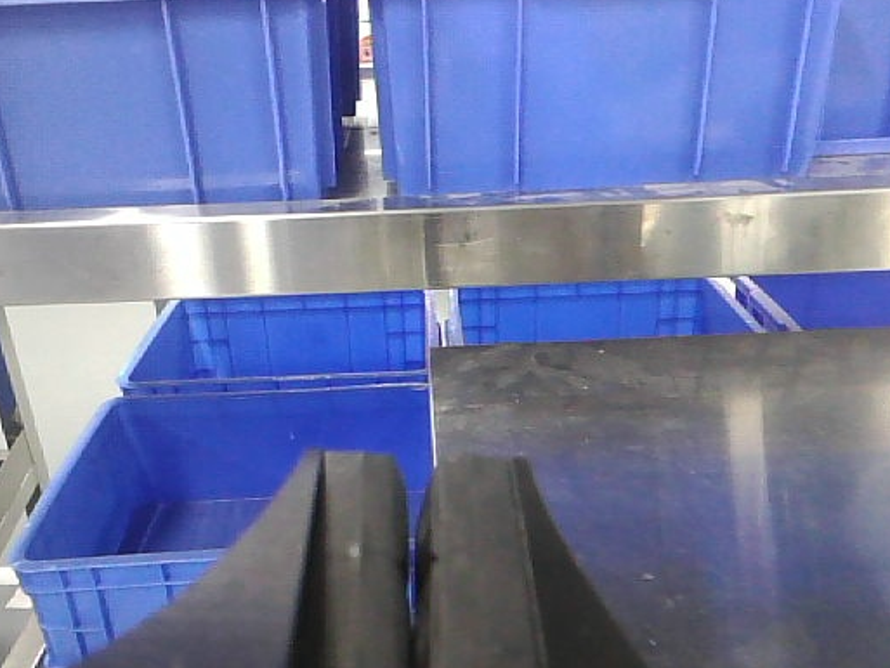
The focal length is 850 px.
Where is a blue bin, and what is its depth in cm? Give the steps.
Location: (540, 68)
Edges: (377, 75), (828, 59)
Size in pixels = sqrt((828 - 377)^2 + (75 - 59)^2) = 451 px
True size: about 32.6 cm
Depth = focal length * true size / size in pixels = 850 * 32.6 / 451 = 61.4 cm
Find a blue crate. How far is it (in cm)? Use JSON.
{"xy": [170, 476], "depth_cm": 110.7}
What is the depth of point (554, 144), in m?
0.654
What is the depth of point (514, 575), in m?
0.089
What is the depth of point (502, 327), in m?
1.412
